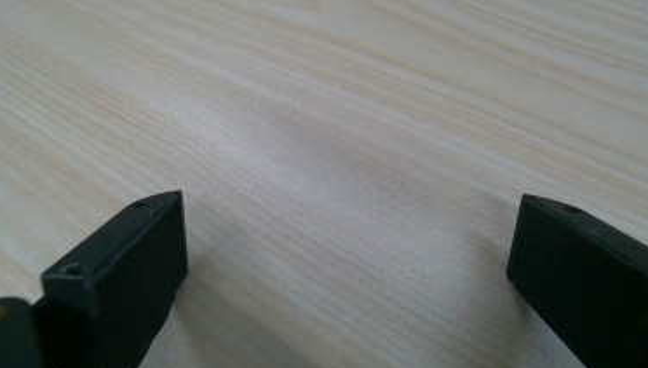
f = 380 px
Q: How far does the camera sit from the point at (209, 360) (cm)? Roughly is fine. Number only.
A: 9
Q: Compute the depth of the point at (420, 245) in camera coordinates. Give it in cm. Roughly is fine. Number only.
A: 11
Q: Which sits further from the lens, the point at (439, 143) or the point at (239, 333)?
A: point at (439, 143)
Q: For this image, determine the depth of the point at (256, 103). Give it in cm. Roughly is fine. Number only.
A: 13
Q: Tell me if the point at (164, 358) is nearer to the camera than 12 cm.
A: yep
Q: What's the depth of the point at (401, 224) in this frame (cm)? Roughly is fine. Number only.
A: 11
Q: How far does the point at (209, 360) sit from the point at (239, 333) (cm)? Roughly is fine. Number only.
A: 1
